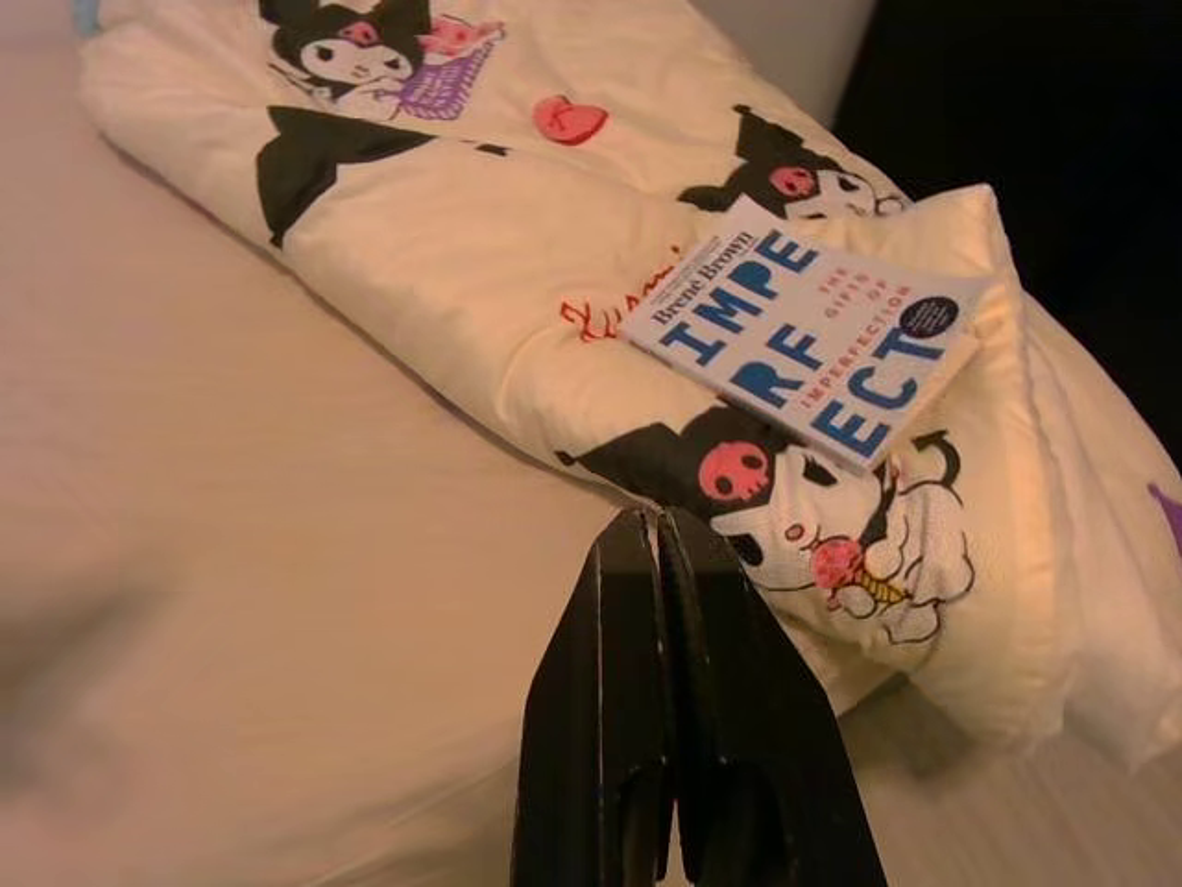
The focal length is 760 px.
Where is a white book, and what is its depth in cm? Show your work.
Location: (798, 342)
Edges: (697, 245), (943, 389)
Apparent size = √((943 − 697)² + (389 − 245)²) = 285 px
True size ≈ 18.8 cm
Depth = focal length × true size / apparent size = 760 × 18.8 / 285 = 50.1 cm
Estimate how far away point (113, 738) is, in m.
0.351
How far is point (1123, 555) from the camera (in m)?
0.409
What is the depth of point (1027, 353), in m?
0.450
